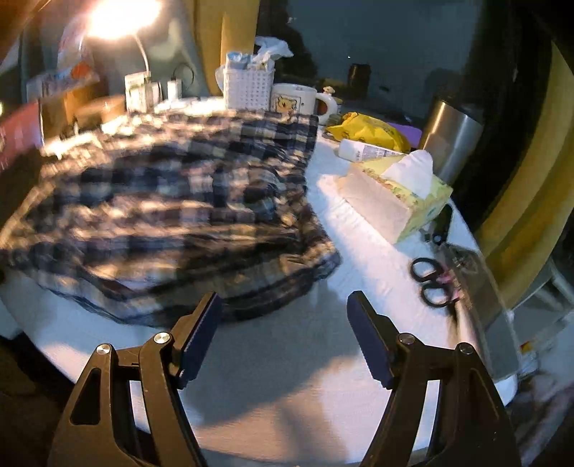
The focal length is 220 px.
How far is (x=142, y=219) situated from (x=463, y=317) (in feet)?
1.05

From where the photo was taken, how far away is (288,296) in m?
0.15

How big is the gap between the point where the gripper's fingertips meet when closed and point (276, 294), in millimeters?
14

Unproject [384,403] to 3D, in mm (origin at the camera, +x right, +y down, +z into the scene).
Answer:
(73, 121, 112)

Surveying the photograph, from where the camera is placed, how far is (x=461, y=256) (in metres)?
0.19

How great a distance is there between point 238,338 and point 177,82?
58.3 cm

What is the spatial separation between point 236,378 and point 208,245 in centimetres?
9.2

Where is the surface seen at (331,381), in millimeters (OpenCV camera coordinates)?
(33, 100, 125)

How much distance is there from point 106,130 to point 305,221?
21.47 inches

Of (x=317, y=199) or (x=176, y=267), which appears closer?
(x=176, y=267)

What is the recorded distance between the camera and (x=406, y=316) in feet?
0.53

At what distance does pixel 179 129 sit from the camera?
33.1cm

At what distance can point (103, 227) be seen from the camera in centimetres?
16.2

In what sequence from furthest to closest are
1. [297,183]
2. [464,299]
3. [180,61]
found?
[180,61] → [297,183] → [464,299]

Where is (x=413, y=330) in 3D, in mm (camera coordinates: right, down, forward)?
(111, 81, 153)

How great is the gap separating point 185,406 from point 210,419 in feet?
0.06

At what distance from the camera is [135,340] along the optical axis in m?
0.13

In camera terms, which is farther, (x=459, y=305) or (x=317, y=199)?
(x=317, y=199)

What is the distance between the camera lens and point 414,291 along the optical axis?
0.584ft

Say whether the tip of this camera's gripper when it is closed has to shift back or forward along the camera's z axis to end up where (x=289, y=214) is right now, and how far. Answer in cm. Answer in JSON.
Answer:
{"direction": "forward", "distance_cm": 6.7}

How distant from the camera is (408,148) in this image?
339mm

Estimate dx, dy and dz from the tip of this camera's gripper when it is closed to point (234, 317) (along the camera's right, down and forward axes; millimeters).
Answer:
(-35, 19, 13)

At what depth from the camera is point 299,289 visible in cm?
15.0

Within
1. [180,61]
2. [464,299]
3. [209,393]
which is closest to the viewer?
[209,393]

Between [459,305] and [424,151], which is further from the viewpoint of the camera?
[424,151]

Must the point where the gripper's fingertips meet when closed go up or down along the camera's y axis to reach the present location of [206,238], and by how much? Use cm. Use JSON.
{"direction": "up", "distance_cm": 3.4}

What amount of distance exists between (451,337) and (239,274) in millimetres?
198
